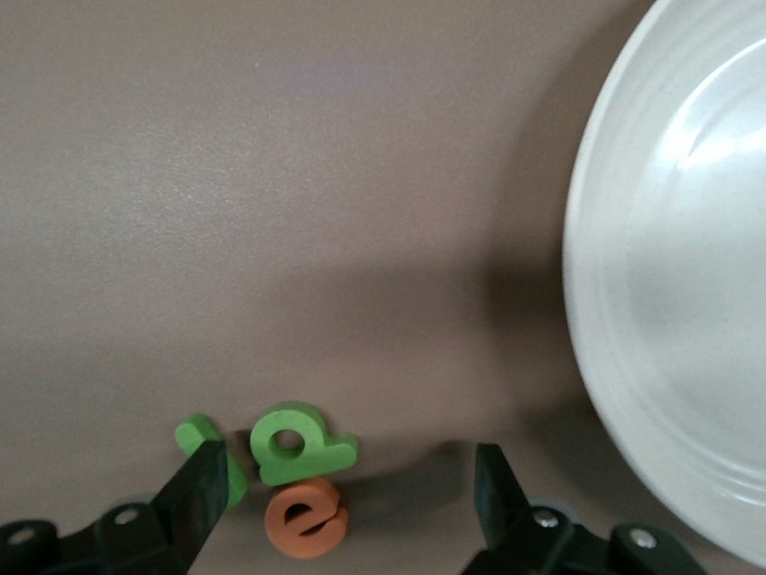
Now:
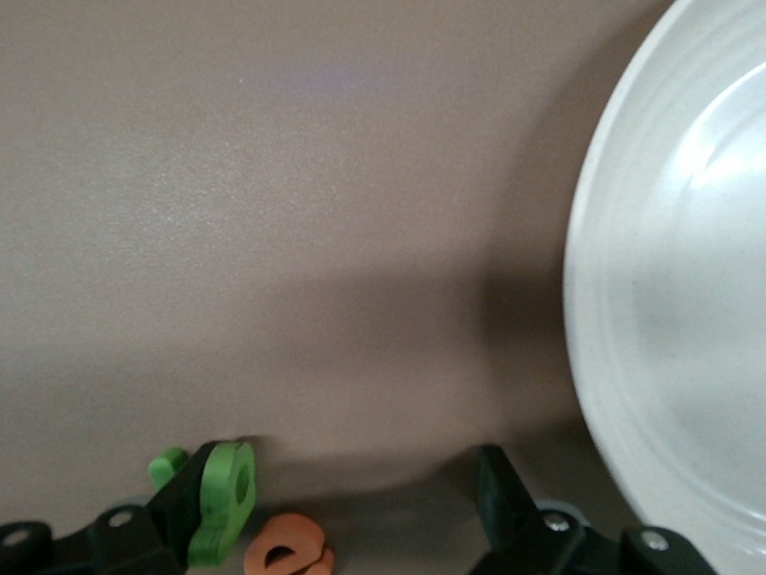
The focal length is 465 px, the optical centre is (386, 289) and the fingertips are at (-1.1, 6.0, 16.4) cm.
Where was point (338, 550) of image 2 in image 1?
[351, 509]
